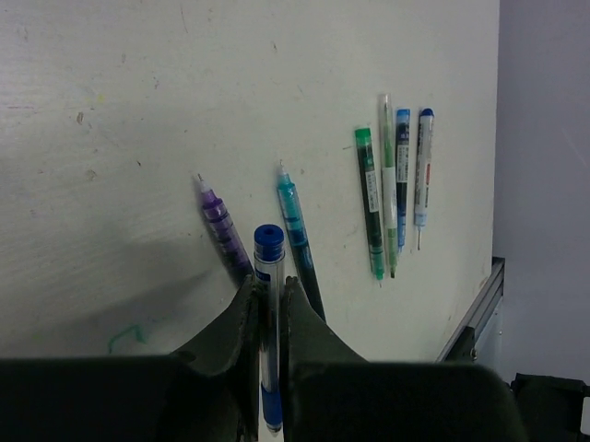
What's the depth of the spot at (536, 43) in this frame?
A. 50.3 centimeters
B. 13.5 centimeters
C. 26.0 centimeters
A.
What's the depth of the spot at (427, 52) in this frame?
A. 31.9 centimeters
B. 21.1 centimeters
A.
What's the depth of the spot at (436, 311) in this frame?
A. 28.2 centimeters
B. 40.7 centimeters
B.
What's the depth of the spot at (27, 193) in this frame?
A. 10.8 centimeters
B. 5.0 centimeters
A.
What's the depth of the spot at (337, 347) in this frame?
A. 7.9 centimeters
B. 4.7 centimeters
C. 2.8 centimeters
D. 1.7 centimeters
A.
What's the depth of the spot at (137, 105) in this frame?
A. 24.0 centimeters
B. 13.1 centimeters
B.
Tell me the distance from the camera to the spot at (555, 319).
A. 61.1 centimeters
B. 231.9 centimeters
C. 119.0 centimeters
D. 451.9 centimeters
A.
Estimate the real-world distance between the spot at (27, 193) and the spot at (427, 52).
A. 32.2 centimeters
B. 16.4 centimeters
A.
